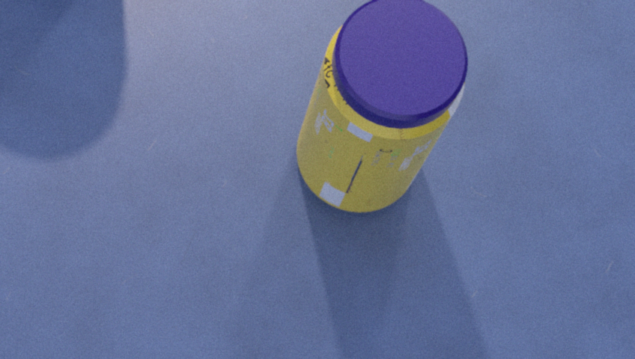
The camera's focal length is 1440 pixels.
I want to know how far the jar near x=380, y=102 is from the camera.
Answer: 25.5 inches
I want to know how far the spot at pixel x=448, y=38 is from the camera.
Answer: 26.1 inches
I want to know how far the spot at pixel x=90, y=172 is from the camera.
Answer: 30.4 inches
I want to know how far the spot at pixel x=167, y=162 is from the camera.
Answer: 30.7 inches
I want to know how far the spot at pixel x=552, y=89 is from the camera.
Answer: 32.3 inches
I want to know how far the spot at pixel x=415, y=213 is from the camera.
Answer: 31.0 inches
